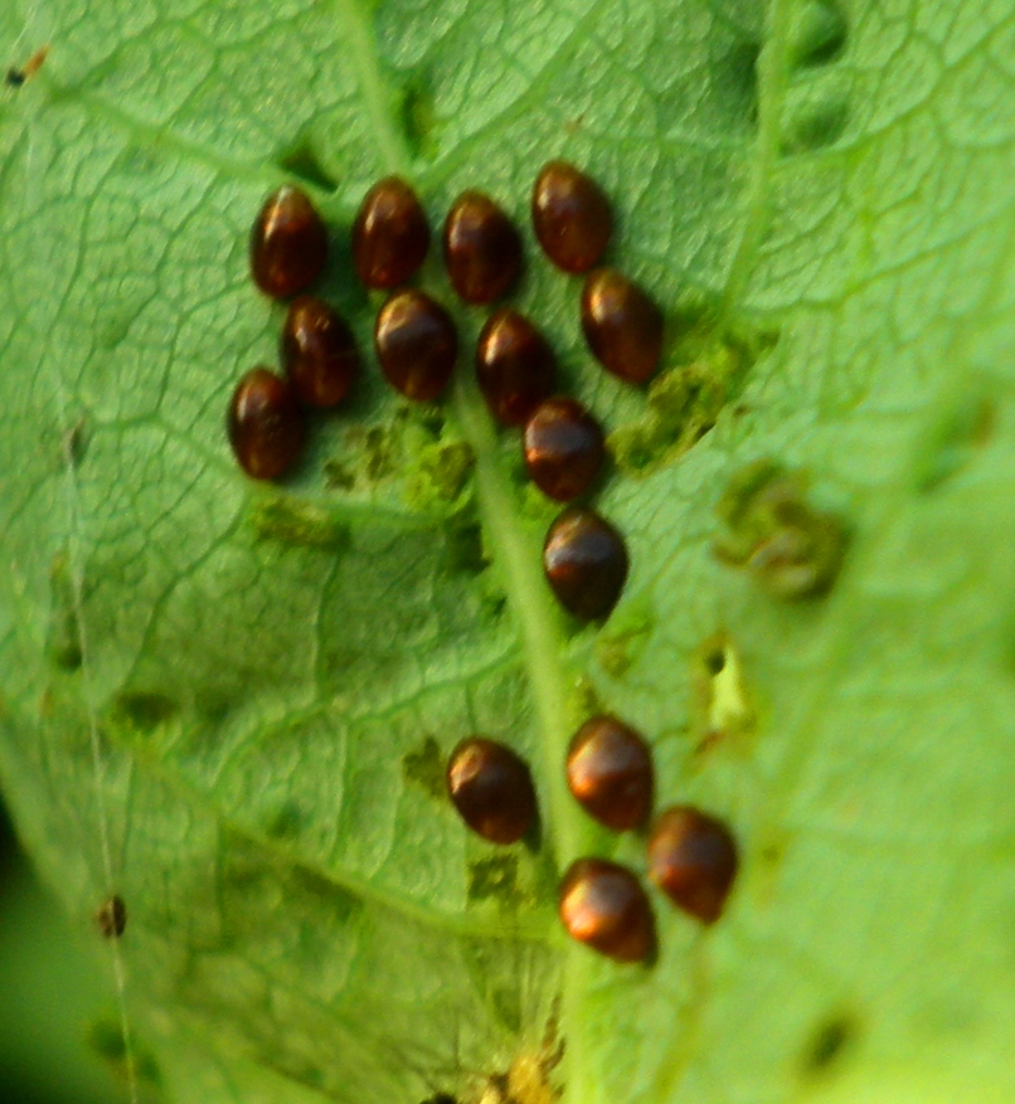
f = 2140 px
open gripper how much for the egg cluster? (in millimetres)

Probably around 5 mm.

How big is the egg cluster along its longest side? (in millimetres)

Around 10 mm, longest side.

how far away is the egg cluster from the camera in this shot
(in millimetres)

Around 27 mm.

